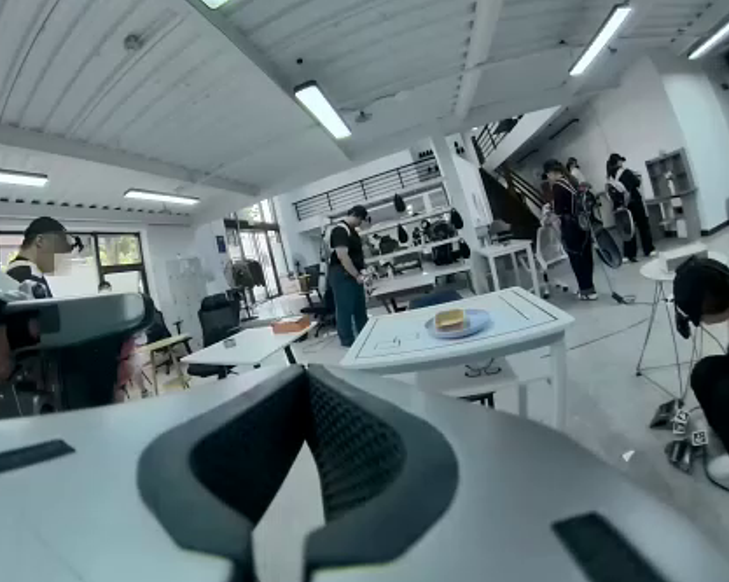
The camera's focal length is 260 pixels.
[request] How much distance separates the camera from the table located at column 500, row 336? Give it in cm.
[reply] 85.3 cm
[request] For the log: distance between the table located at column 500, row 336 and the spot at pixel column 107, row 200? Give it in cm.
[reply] 496.9 cm
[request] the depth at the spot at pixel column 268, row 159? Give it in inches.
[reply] 133.0 in
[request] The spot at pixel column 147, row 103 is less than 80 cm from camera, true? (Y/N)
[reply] N
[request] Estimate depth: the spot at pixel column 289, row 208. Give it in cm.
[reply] 483.4 cm
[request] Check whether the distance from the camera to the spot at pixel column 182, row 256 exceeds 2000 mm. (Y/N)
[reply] Y
